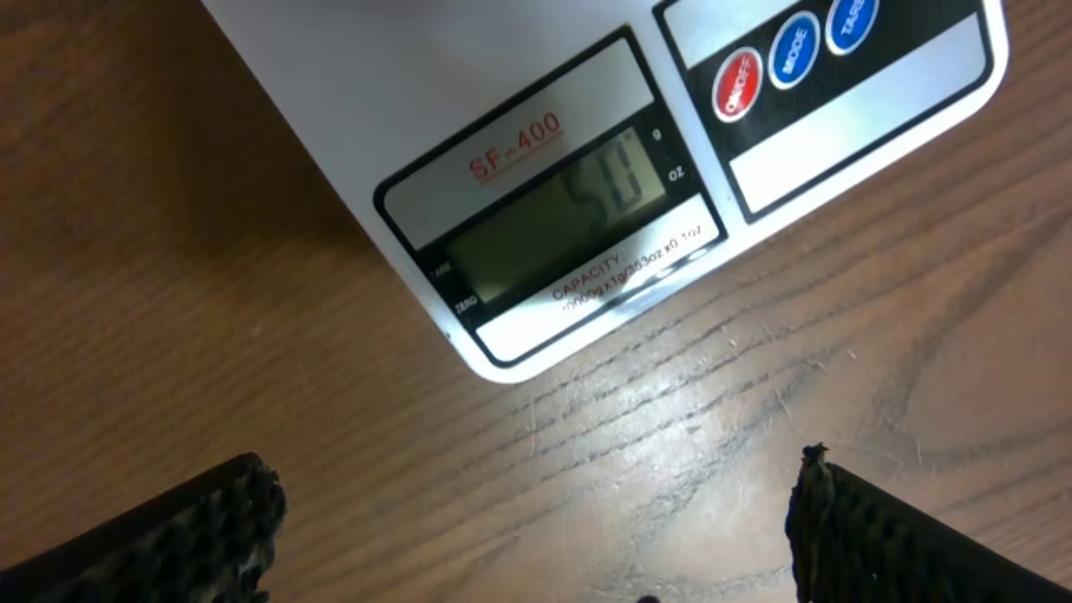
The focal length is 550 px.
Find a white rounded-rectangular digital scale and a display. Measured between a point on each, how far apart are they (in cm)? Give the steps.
White rounded-rectangular digital scale: at (566, 144), depth: about 12.4 cm
Display: at (575, 215), depth: about 13.0 cm
Offset in the image plane: about 1.5 cm
Depth offset = 13.0 - 12.4 = 0.6 cm
Total distance = sqrt(offset in the image plane^2 + depth offset^2) = sqrt(1.5^2 + 0.6^2) = 1.6 cm
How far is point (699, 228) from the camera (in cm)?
13.5
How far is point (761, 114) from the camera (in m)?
0.127
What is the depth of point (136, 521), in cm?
6.8
